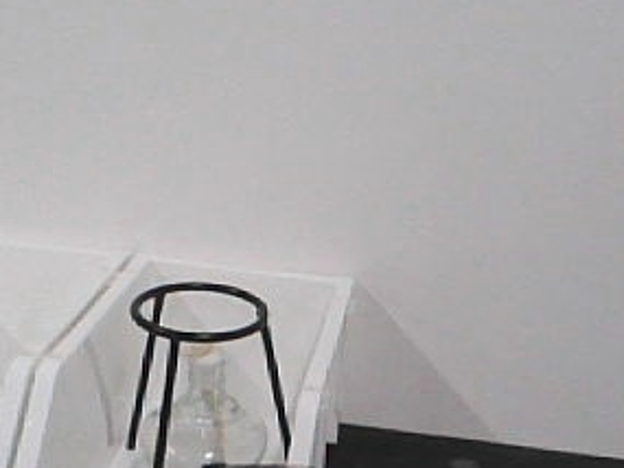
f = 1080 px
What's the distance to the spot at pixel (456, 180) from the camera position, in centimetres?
I'd estimate 72.4 cm.

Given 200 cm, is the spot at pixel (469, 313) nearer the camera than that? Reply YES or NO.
YES

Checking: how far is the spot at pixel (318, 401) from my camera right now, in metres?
About 0.580 m from the camera.

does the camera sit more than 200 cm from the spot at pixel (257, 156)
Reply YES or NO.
NO

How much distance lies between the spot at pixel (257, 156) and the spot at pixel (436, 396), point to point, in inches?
The distance is about 8.5 in.

